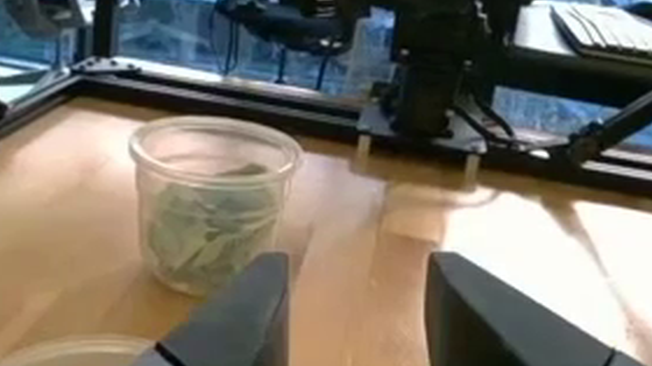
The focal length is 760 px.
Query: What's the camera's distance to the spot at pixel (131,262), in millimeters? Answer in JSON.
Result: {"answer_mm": 485}
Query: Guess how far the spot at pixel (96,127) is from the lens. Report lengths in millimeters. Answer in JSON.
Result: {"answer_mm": 707}
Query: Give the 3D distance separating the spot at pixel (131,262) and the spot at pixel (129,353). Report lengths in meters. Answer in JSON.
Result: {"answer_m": 0.170}
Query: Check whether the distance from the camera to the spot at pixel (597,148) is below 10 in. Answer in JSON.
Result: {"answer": false}
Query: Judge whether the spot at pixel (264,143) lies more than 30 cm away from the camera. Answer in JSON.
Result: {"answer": true}
